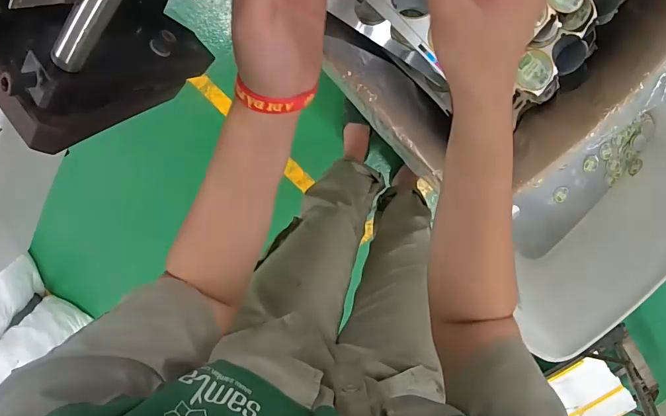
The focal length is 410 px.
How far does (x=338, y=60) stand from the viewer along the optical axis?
44.3 cm

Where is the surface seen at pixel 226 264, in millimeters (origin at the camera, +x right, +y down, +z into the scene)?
(-88, 48, 328)

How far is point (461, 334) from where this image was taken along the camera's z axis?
0.36 metres

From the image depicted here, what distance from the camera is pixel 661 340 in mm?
1247

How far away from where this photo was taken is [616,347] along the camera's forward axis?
3.713ft

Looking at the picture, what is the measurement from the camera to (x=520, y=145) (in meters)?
0.52

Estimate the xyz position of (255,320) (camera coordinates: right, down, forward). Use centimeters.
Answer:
(-10.3, 15.3, 52.9)

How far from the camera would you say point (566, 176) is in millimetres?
1095

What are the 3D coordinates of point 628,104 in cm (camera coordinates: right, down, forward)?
(35.5, -11.3, 37.8)

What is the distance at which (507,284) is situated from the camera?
0.33 m

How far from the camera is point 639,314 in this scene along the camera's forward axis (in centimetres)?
129.9

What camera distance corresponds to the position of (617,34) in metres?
0.47
